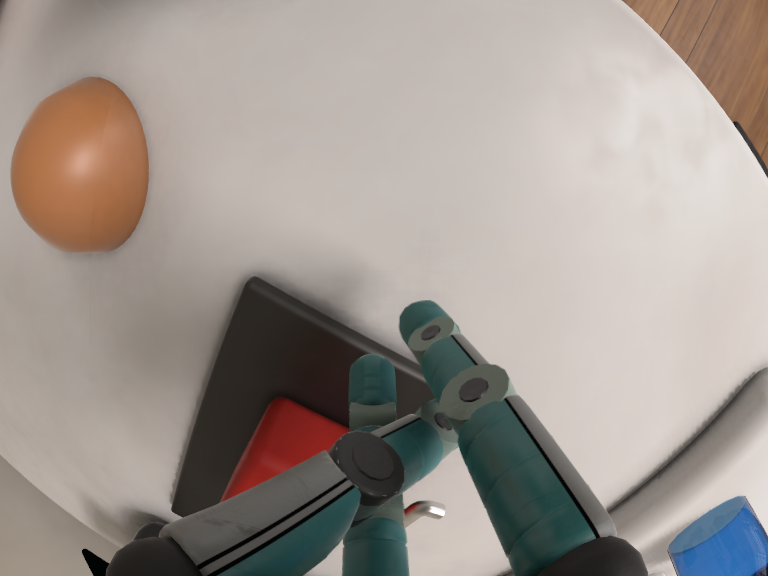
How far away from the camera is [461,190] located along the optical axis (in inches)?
6.38

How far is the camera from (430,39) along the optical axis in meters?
0.135

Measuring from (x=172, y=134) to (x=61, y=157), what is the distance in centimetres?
6.0

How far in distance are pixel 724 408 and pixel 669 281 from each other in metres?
0.159

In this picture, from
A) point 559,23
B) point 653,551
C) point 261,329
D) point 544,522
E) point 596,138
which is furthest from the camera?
point 653,551

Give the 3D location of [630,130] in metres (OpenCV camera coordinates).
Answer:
(0.117, -0.075, 0.141)

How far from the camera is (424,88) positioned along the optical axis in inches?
5.70

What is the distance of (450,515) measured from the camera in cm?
26.4

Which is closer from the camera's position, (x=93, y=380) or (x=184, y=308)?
(x=184, y=308)

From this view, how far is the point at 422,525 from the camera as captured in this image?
10.74 inches

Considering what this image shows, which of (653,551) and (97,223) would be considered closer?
(97,223)

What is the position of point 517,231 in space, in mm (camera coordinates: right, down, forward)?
(63, -27, 168)

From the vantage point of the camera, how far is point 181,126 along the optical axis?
15.6 centimetres

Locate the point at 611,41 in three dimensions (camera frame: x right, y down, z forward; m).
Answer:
(0.105, -0.114, 0.125)

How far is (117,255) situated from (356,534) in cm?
20.4

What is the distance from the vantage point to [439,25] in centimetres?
13.2

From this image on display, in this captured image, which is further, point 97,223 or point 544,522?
point 97,223

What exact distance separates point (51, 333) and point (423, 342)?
1.013ft

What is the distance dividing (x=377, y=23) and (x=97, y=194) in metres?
0.155

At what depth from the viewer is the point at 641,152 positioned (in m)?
0.145

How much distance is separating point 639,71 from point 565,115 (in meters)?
0.049

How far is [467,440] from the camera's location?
0.073 m

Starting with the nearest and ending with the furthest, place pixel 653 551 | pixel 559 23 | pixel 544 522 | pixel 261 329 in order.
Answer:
pixel 544 522 → pixel 559 23 → pixel 261 329 → pixel 653 551
